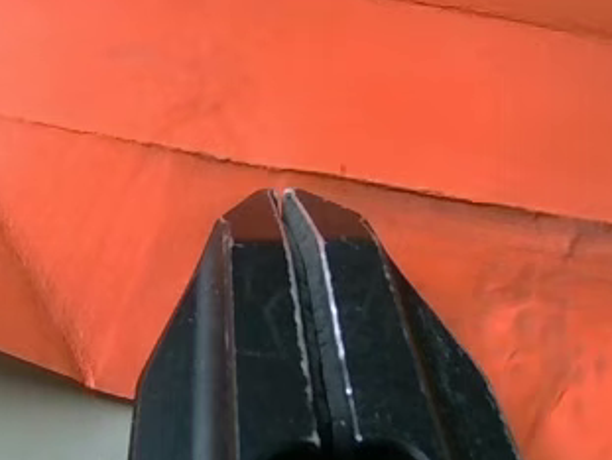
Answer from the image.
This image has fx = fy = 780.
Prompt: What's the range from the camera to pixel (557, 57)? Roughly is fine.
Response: 5 inches

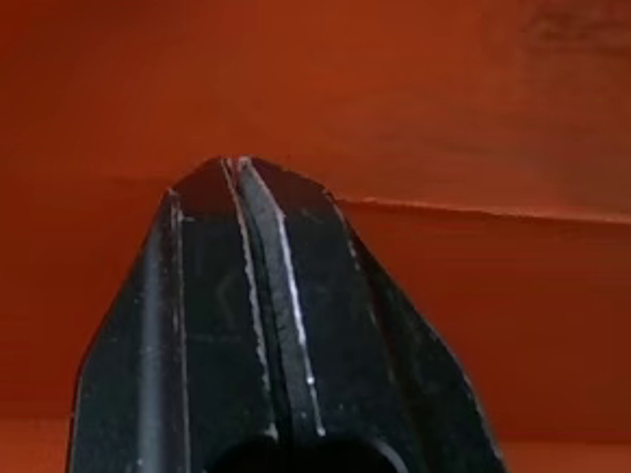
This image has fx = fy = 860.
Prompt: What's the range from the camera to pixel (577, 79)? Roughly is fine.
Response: 4 inches

